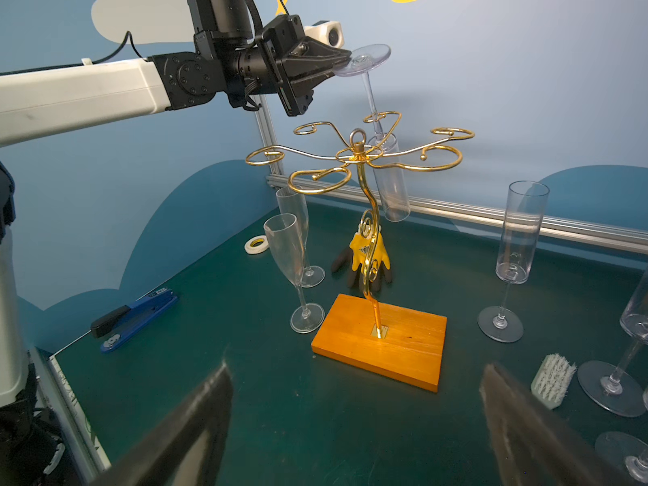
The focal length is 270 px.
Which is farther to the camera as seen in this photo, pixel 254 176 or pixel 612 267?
pixel 254 176

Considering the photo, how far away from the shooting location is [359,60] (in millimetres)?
313

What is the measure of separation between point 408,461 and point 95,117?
0.532 meters

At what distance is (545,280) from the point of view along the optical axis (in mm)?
507

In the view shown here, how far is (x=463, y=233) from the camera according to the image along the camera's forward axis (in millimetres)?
669

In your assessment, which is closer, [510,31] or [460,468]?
[460,468]

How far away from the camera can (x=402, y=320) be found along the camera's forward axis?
19.16 inches

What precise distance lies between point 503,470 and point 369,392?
0.373 m

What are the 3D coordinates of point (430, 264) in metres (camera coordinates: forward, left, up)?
(0.612, -0.249, -0.044)

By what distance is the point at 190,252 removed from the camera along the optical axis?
0.874 m

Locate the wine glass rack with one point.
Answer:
[357,160]

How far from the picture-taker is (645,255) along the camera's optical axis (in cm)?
45.4

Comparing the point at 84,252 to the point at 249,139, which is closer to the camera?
the point at 84,252

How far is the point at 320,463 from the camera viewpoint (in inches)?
14.72

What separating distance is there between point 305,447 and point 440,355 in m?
0.227

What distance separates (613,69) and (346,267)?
1.955 ft

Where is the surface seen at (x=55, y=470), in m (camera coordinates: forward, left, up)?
(0.441, 0.363, -0.290)

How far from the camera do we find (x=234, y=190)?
0.943 m
